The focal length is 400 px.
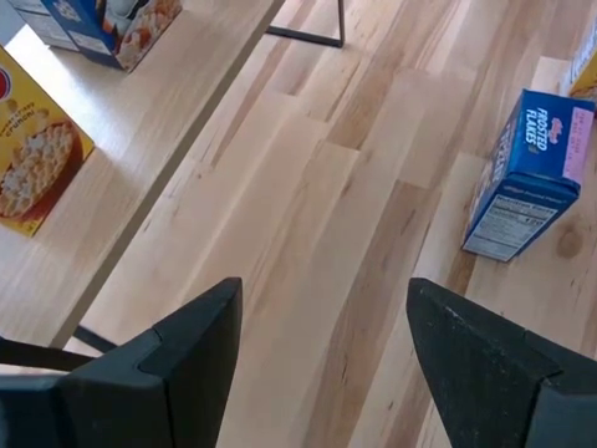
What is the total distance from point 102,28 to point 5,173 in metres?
0.11

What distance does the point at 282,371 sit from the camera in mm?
327

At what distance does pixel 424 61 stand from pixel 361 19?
3.98 inches

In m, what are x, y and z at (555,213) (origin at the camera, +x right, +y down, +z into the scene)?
(0.161, -0.007, 0.253)

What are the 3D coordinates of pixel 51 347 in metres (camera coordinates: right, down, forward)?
(-0.129, 0.065, 0.207)

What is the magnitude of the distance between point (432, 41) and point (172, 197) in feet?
1.09

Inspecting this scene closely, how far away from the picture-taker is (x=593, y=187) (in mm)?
356

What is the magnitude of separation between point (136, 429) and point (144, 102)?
26.0 cm

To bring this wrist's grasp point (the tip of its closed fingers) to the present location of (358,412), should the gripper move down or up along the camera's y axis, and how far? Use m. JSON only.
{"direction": "down", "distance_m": 0.124}

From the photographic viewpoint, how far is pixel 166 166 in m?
0.25

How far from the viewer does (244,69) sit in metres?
0.47

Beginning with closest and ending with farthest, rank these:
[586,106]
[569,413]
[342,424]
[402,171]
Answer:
[569,413] → [586,106] → [342,424] → [402,171]

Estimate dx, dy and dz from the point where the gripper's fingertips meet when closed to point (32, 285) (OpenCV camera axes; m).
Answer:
(-0.158, 0.015, 0.114)

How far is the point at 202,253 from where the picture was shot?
38.2 centimetres

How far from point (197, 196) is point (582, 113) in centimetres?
32.4

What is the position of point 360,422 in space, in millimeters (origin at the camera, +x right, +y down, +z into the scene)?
(46, 150, 303)

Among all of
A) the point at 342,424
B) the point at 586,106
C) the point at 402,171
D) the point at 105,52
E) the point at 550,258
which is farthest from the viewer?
the point at 402,171

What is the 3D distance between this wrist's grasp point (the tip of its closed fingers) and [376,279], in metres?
0.25

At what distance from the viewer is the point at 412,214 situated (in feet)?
1.21

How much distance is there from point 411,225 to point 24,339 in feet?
0.98

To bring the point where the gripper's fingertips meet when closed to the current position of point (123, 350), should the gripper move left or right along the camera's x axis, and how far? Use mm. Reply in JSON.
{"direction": "left", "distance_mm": 37}

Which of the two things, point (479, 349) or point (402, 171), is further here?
point (402, 171)

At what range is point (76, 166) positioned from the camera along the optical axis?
0.25m

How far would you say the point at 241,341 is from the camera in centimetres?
34.1

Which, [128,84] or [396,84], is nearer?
[128,84]

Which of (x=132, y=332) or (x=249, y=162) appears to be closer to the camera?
(x=132, y=332)

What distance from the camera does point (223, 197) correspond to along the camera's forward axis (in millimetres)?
404
